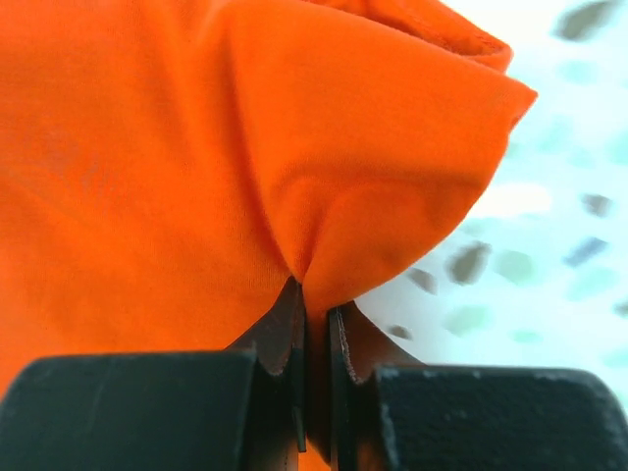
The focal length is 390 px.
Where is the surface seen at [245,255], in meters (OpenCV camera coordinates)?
(-0.028, 0.005, 0.143)

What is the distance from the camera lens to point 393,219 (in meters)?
0.115

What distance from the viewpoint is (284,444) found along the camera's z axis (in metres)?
0.061

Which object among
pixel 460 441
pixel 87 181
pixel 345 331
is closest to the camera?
pixel 460 441

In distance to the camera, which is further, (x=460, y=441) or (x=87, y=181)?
(x=87, y=181)

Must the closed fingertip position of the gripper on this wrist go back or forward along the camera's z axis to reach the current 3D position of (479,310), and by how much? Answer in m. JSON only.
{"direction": "forward", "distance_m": 0.021}

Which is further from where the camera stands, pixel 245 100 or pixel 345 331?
pixel 245 100

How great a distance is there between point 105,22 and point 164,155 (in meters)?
0.048

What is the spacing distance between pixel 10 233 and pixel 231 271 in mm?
98

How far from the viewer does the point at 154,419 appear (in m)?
0.030

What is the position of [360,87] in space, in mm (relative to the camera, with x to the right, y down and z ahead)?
(11, -46, 114)

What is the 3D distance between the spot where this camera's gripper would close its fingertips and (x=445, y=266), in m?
0.056

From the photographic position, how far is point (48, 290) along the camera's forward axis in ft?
0.542

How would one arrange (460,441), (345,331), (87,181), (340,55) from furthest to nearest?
1. (87,181)
2. (340,55)
3. (345,331)
4. (460,441)

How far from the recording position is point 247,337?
88 millimetres

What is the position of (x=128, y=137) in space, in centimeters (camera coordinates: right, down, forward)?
(-7.2, -3.9, 14.3)

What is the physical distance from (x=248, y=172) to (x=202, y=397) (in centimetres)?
11.0

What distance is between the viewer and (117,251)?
15.6 centimetres

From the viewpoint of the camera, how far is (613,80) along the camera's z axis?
133 mm

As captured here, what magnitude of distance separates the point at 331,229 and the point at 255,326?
3.8 cm

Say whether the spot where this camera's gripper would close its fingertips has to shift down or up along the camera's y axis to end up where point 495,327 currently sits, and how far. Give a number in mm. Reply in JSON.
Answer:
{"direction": "down", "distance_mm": 21}

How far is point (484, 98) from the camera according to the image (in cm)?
10.9

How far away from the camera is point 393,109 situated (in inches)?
4.42

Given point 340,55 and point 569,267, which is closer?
point 340,55

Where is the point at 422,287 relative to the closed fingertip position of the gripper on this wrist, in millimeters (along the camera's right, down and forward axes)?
(45, 2, 19)

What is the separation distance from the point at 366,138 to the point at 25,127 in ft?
0.424

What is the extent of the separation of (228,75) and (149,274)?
8.3cm
